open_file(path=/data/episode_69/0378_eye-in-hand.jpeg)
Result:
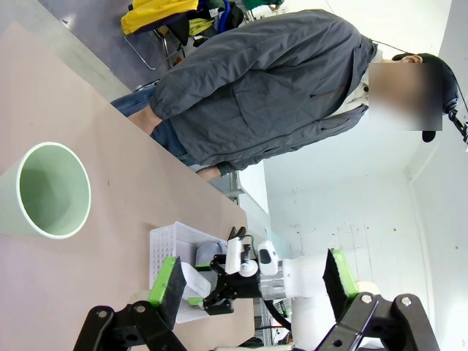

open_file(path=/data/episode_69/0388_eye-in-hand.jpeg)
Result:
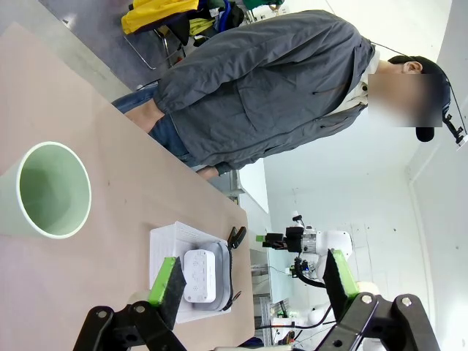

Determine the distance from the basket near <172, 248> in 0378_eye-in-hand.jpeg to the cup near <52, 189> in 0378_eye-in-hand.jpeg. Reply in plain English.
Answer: I get 31.0 centimetres.
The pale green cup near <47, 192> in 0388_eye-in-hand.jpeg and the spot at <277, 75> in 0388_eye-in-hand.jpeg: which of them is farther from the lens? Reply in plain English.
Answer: It would be the spot at <277, 75> in 0388_eye-in-hand.jpeg.
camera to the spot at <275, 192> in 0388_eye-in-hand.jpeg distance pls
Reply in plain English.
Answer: About 383.9 centimetres from the camera.
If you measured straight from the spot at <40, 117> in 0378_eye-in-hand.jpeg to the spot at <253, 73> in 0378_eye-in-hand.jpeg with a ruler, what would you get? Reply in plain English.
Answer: About 50.5 centimetres.
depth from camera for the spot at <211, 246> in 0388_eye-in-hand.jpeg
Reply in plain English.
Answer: Looks like 71.3 centimetres.
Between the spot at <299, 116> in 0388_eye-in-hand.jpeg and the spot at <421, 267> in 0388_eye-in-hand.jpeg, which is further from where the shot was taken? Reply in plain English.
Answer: the spot at <421, 267> in 0388_eye-in-hand.jpeg
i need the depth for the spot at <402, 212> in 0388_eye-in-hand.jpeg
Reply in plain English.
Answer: 298.1 centimetres or so.
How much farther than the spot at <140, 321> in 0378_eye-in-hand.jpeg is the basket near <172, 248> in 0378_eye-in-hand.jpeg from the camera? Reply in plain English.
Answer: Around 43.1 centimetres, I think.
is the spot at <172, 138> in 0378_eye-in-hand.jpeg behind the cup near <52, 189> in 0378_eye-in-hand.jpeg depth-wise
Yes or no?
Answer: Yes
